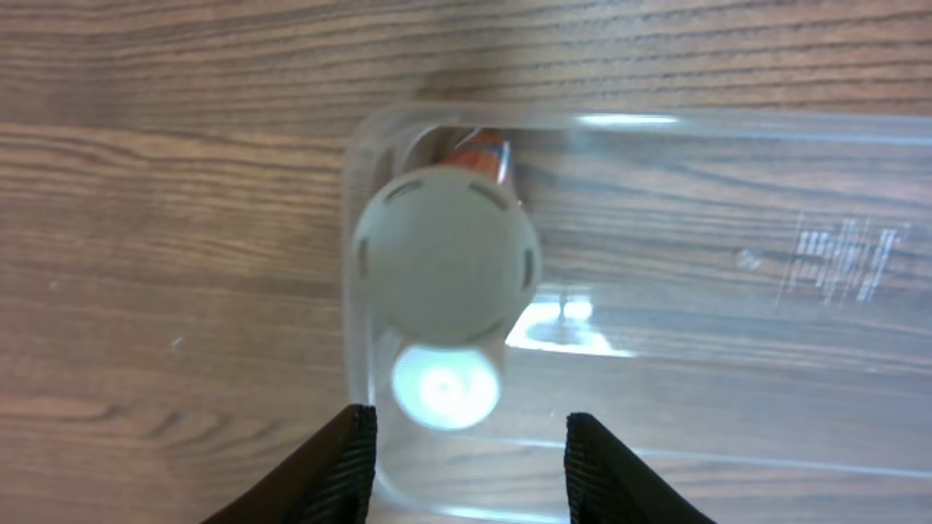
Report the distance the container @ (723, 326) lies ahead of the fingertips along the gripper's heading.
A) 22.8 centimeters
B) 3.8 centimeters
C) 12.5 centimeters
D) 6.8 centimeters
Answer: C)
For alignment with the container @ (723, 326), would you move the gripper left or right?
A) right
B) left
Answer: A)
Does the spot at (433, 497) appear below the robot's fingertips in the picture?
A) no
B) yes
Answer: B)
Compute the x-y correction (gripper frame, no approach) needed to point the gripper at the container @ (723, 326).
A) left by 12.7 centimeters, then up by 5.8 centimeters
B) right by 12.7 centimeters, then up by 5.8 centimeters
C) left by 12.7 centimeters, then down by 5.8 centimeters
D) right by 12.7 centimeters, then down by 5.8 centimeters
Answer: D)
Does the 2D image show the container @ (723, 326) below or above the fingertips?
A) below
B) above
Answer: B)
